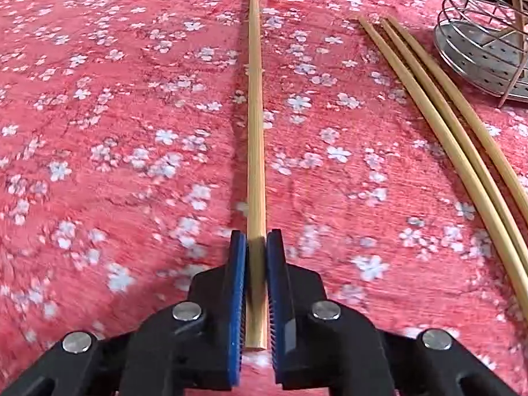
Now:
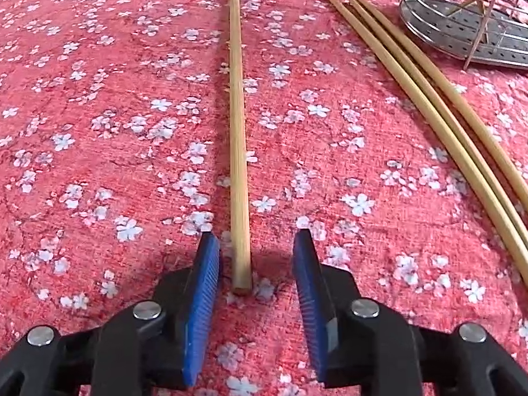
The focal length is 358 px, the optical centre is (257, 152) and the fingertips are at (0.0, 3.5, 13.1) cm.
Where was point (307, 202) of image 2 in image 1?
[312, 263]
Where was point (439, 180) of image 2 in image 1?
[463, 242]
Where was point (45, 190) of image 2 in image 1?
[37, 224]
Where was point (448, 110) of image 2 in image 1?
[479, 155]
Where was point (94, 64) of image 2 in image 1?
[100, 82]
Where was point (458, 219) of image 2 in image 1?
[477, 286]
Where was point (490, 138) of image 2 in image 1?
[519, 189]
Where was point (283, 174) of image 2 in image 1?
[292, 229]
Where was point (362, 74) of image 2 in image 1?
[390, 111]
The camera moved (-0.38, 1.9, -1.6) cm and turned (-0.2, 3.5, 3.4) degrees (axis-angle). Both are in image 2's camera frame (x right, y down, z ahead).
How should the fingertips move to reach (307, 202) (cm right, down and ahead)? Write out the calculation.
Match in image 1: (312, 263)
Lens distortion: small
Without the rotation = (312, 263) rotated by (0.2, -3.5, -3.4) degrees = (296, 258)
Disparity in y = 258 − 202 = 56 px
Pixels from centre = 258 − 152 = 106 px
Depth = (focal length × move down − pixels from centre × move ahead) / disparity = (358 × 1.9 − 106 × (-1.6)) / 56 = (680.2 − (-169.6)) / 56 = 849.8 / 56 = 15.2 cm
Right of the camera = (x − centre x) × depth / focal length = (307 − 257) × 15.2 / 358 = 2.1 cm
Down from the camera = (y − centre y) × depth / focal length = (202 − 152) × 15.2 / 358 = 2.1 cm
Offset = (right, down, depth) − fingertips = (2.1, 2.1, 15.2) − (0.0, 3.5, 13.1) = (2.1, -1.4, 2.1) cm
If I closed now, would that point be between the fingertips? no
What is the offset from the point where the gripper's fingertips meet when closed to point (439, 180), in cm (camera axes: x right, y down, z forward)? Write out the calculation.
Match in image 1: (463, 242)
Lens distortion: too large to triangulate
Depth ≈ 15.1 cm
Right of the camera ≈ 8.5 cm
Down from the camera ≈ 1.3 cm
Offset = (right, down, depth) − fingertips = (8.5, 1.3, 15.1) − (0.0, 3.5, 13.1) = (8.5, -2.2, 2.0) cm
If I closed now, would that point be between the fingertips? no
